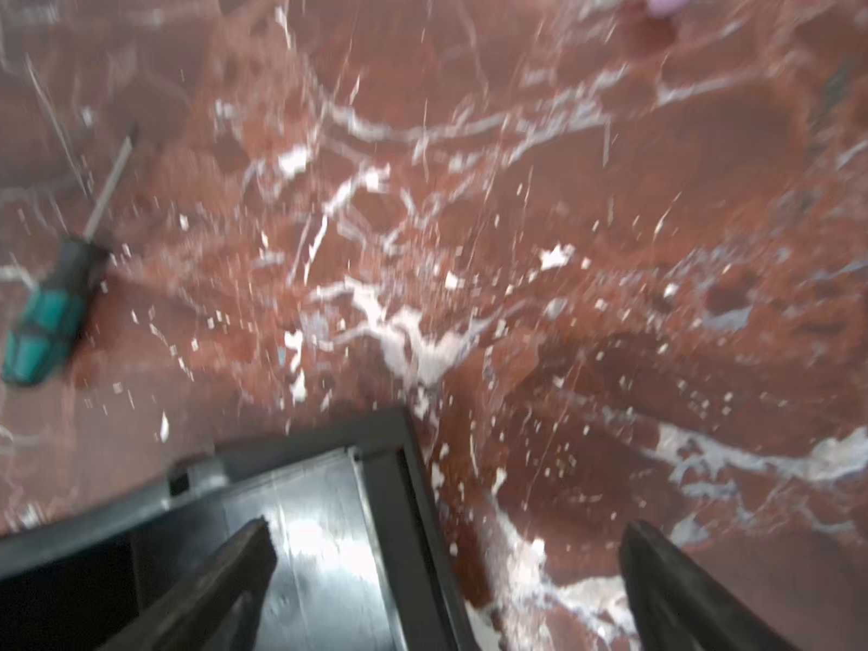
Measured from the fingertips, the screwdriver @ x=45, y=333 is 0.258 m away.
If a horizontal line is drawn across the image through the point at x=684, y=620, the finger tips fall above it.
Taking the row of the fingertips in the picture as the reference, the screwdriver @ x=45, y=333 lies above it.
